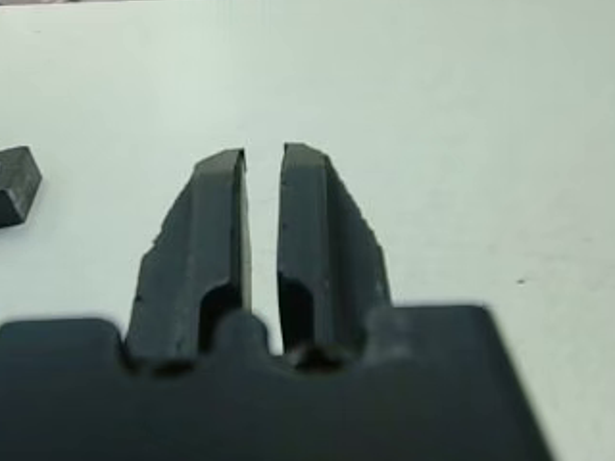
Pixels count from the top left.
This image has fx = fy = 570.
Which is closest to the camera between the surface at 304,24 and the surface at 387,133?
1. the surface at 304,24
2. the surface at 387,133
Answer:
2
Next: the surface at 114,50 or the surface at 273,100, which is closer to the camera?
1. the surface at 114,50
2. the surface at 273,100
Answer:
2
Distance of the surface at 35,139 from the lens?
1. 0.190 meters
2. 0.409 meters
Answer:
2
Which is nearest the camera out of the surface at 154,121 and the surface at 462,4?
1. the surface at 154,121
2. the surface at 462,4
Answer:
1
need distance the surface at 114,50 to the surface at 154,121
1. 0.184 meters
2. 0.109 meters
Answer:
1
